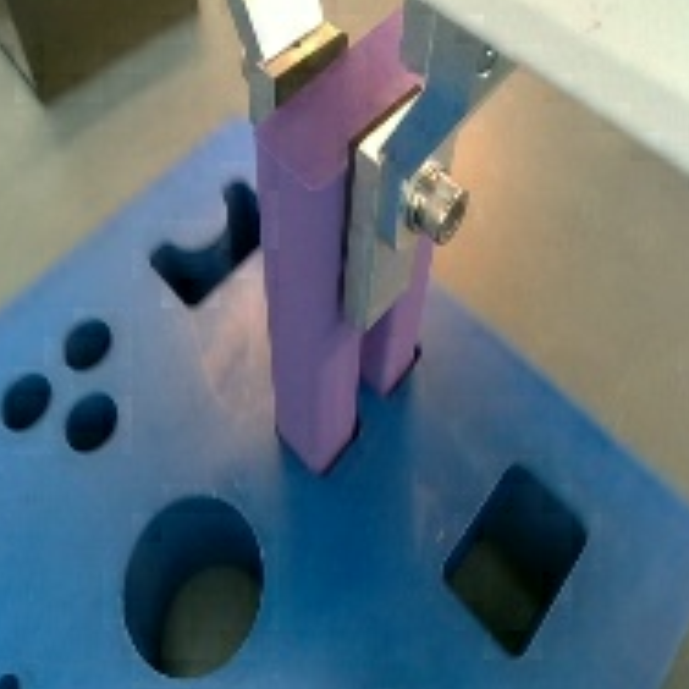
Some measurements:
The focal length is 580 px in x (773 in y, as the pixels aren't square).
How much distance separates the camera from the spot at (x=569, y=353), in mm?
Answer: About 275 mm.
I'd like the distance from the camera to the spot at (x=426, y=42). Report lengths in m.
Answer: It's 0.101 m away.
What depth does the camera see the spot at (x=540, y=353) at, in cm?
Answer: It's 27.5 cm away.
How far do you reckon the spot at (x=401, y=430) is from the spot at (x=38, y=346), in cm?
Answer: Looks like 13.6 cm.
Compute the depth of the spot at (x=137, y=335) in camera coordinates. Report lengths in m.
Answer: The depth is 0.210 m.
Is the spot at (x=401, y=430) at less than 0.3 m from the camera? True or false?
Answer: True
